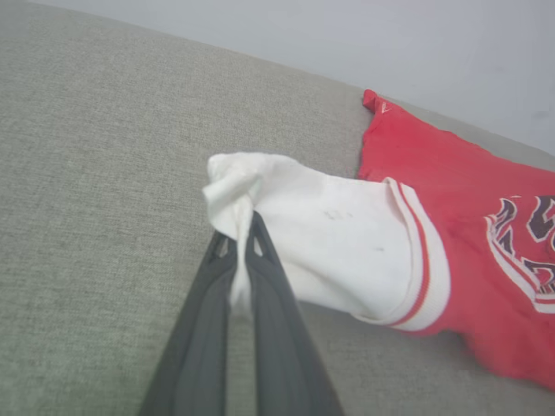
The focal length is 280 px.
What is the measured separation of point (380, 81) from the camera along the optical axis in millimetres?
603

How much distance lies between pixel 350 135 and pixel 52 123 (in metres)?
0.26

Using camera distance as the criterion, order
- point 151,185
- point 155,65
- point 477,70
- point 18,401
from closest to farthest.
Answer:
point 18,401, point 151,185, point 155,65, point 477,70

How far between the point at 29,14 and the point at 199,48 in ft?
0.61

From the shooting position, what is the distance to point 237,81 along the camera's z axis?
295 mm

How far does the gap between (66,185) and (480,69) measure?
29.87 inches

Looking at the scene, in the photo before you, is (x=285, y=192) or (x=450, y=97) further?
(x=450, y=97)

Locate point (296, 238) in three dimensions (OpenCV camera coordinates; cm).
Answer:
(0.7, 1.2, 11.1)

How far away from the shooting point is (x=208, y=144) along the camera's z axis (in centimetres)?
21.2

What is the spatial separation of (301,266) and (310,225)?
17mm

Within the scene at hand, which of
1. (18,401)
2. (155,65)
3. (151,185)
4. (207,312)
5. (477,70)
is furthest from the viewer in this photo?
(477,70)

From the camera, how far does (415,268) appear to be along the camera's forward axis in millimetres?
122

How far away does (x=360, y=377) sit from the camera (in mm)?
155

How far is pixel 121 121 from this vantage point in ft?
0.65

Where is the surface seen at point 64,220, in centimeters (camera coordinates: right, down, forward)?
(-11.4, 0.7, 14.1)

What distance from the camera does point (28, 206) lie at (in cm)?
13.9

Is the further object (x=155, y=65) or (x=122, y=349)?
(x=155, y=65)

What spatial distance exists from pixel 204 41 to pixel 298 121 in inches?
13.74

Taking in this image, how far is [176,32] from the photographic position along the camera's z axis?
0.48 meters

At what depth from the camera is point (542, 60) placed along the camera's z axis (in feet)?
1.97

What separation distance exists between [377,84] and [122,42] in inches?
19.78

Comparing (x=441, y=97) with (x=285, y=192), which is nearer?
(x=285, y=192)

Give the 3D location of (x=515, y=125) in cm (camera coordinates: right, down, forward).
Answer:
(58.7, -20.4, 72.5)
